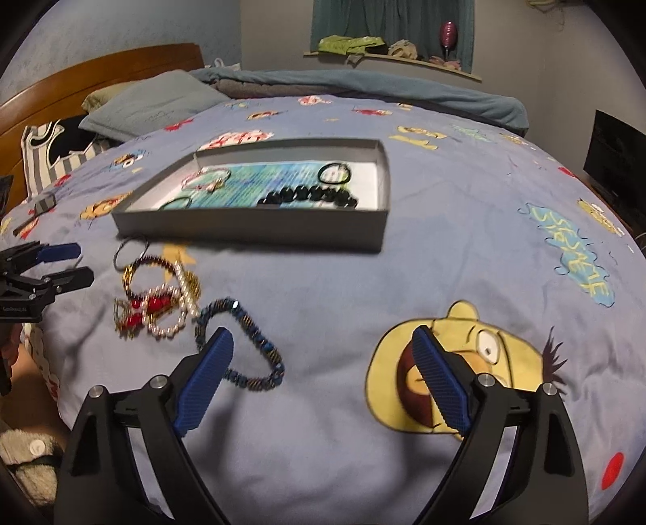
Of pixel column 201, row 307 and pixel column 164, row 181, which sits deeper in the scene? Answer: It would be pixel column 164, row 181.
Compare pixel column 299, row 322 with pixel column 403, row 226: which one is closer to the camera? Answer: Pixel column 299, row 322 is closest.
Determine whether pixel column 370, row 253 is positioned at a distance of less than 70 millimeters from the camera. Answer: no
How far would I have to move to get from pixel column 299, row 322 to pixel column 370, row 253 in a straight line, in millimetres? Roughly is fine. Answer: Around 69 millimeters.
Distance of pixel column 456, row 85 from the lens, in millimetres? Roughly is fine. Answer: I'd estimate 1513 millimeters.
